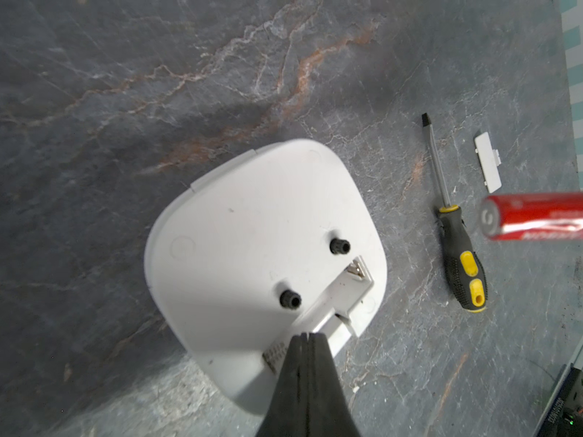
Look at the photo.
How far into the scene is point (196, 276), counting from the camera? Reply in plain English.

91 mm or so.

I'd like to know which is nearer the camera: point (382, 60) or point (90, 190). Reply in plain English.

Point (90, 190) is closer.

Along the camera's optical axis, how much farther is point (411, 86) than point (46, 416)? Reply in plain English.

About 92 mm further away.

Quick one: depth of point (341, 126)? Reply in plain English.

Around 155 mm.

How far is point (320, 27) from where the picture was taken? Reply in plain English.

Approximately 148 mm.

